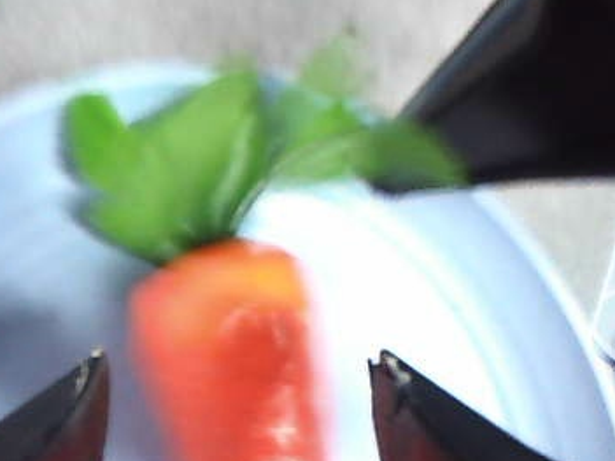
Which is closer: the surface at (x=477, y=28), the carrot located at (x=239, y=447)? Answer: carrot located at (x=239, y=447)
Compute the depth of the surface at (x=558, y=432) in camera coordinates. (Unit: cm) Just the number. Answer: 27.9
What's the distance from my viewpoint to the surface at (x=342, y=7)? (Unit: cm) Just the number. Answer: 31.0
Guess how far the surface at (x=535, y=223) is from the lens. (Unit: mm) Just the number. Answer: 306
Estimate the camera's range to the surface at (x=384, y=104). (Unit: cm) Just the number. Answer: 30.3
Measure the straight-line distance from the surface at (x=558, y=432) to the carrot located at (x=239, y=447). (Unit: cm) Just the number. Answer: 19.2
